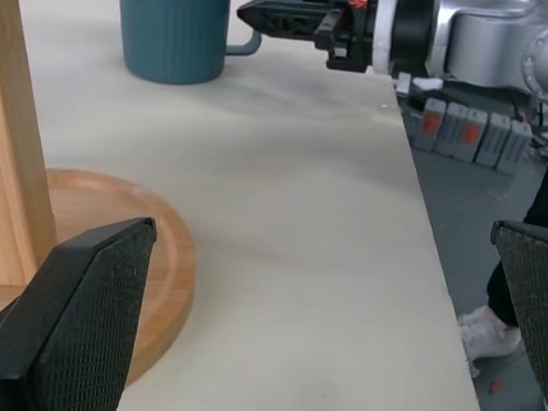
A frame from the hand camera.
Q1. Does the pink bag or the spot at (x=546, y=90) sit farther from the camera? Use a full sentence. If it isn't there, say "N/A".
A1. N/A

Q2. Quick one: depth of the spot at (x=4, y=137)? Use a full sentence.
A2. Seen from the camera, the spot at (x=4, y=137) lies at a depth of 14.9 centimeters.

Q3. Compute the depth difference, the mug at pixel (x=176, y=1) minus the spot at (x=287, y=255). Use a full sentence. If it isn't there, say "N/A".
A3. Behind the spot at (x=287, y=255), at a greater camera distance, sits the mug at pixel (x=176, y=1), by 9.4 centimeters.

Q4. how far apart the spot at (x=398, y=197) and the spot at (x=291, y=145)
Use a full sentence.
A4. The segment joining the spot at (x=398, y=197) and the spot at (x=291, y=145) has a length of 7.8 centimeters.

